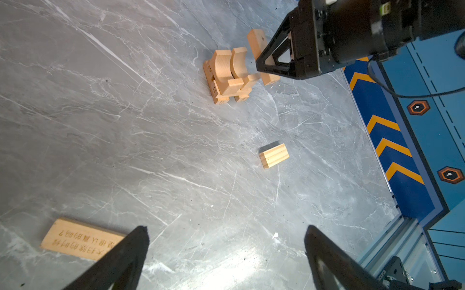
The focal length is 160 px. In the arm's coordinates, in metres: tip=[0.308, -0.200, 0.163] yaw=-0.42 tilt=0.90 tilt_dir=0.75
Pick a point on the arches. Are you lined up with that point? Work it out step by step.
Arches: pixel (222, 65)
Going straight down, the gripper lands at: (176, 217)
Error right in the picture ~ 0.044 m
Error up in the picture ~ 0.218 m
Picture right, in the arm's axes = (cos(yaw), sin(yaw)) = (cos(-0.42), sin(-0.42)) = (0.913, -0.408)
Picture up, in the arm's axes = (-sin(yaw), cos(yaw)) = (0.408, 0.913)
Move = error right * picture right + error up * picture up = 0.044 * (0.913, -0.408) + 0.218 * (0.408, 0.913) = (0.129, 0.181) m
New position = tip + move = (0.308, -0.200) + (0.129, 0.181) = (0.437, -0.019) m
Distance to move = sqrt(0.129**2 + 0.181**2) = 0.222 m
Lined up (within 0.02 m)? 0.222 >= 0.02, so no
